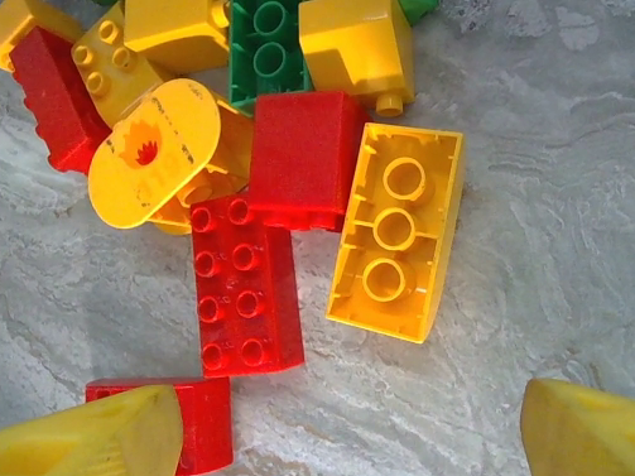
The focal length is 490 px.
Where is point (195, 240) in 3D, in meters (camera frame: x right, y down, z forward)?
(-0.045, 0.001, 0.185)

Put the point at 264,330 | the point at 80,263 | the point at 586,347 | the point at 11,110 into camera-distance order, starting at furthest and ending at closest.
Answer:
the point at 11,110 → the point at 80,263 → the point at 264,330 → the point at 586,347

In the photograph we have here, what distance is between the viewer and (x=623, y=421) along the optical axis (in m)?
0.07

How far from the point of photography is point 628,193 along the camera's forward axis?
145 millimetres

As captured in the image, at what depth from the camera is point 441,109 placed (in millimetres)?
171

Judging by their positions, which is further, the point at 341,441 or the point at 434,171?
the point at 341,441

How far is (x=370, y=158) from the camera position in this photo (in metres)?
0.16

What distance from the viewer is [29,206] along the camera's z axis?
250 millimetres

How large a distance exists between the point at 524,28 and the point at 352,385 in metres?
0.14

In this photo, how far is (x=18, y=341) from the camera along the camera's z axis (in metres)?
0.24

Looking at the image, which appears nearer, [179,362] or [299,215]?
[299,215]

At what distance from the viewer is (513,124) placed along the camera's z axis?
0.527ft

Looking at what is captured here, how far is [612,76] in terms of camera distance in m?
0.15

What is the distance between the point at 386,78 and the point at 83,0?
178mm

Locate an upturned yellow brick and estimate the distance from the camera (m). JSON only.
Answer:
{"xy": [395, 230], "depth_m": 0.155}

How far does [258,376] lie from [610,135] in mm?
149

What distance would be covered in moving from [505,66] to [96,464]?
0.16 m

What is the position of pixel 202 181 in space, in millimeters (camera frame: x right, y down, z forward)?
(-43, -22, 188)

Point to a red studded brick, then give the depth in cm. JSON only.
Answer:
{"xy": [246, 283], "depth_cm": 17.7}
